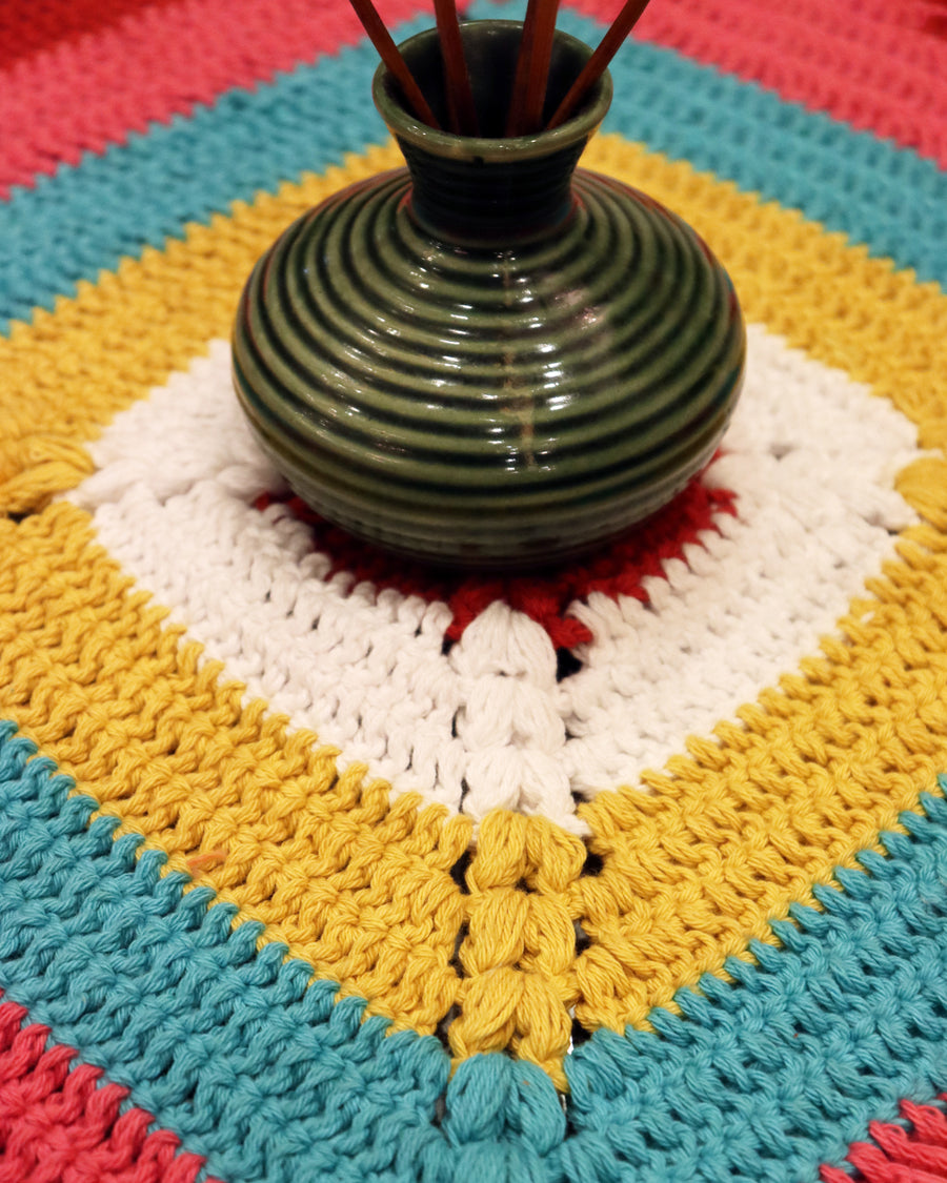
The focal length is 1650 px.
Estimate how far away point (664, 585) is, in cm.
32.0
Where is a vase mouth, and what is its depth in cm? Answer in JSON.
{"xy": [488, 94], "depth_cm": 29.2}
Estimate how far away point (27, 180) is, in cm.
39.2
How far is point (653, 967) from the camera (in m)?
0.273
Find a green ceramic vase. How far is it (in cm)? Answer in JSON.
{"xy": [489, 333], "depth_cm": 27.9}
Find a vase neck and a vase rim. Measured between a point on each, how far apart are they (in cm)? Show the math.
Vase neck: pixel (490, 192), depth ≈ 27.7 cm
Vase rim: pixel (485, 143), depth ≈ 26.8 cm
Difference in the image plane ≈ 0.6 cm
Depth difference = 27.7 − 26.8 = 0.9 cm
Distance = √(difference in the image plane² + depth difference²) = √(0.6² + 0.9²) = 1.1 cm
